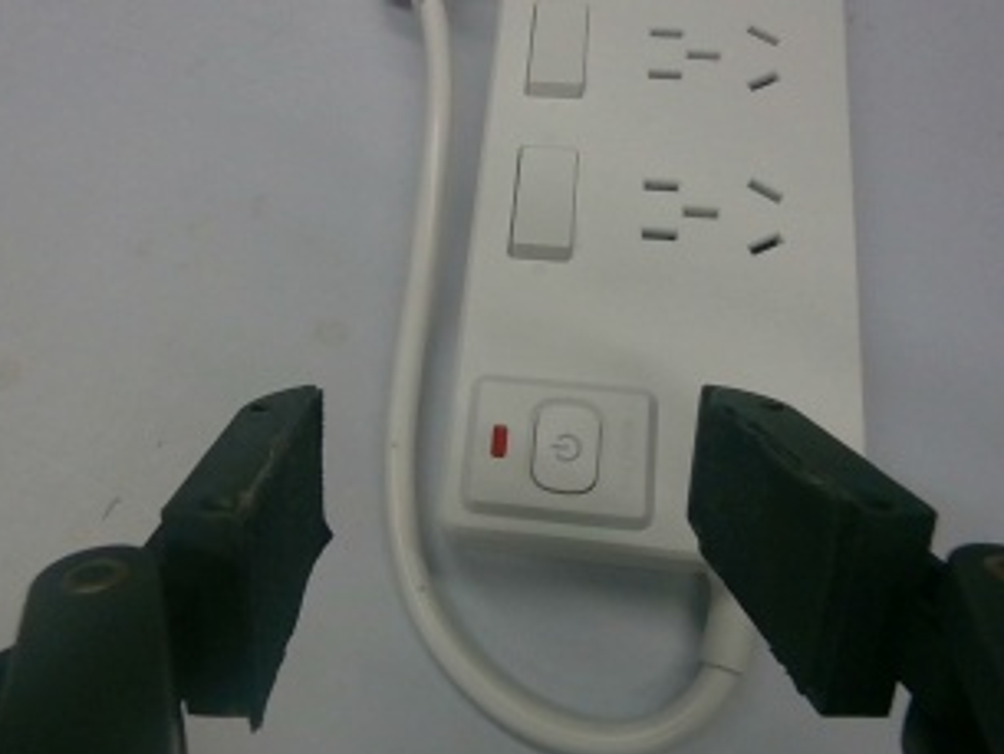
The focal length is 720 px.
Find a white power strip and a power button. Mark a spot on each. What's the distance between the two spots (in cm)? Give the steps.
White power strip: at (666, 248), depth ≈ 15.6 cm
Power button: at (564, 449), depth ≈ 14.2 cm
Gap across the image ≈ 4.9 cm
Depth gap = 15.6 - 14.2 = 1.4 cm
Distance = sqrt(gap across the image^2 + depth gap^2) = sqrt(4.9^2 + 1.4^2) = 5.1 cm
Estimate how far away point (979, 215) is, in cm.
17.7
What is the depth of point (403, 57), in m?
0.21
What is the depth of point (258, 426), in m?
0.09
